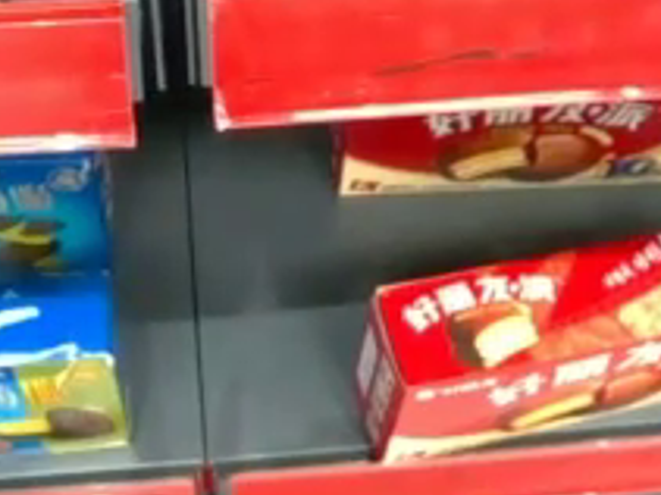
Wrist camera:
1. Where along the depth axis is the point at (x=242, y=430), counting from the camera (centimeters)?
around 42.0 centimeters
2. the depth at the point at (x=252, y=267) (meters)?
around 0.454 meters
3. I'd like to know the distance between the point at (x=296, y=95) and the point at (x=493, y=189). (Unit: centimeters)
around 30.8 centimeters
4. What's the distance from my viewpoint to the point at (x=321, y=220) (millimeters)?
around 467 millimeters
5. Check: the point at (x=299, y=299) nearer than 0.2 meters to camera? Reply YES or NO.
NO
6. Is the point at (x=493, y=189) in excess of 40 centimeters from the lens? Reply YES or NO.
YES
